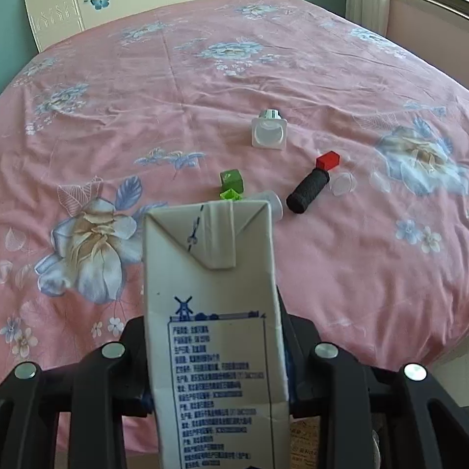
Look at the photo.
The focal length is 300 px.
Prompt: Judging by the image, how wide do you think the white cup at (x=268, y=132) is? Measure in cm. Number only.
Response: 6.3

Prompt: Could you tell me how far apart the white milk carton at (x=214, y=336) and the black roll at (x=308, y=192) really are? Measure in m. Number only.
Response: 0.380

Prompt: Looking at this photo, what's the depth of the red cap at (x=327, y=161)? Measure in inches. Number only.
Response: 18.6

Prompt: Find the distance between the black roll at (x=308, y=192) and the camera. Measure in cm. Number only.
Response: 42.5

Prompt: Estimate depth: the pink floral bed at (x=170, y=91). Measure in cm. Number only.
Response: 74.3

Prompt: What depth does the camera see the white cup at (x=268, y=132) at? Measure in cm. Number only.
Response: 52.0

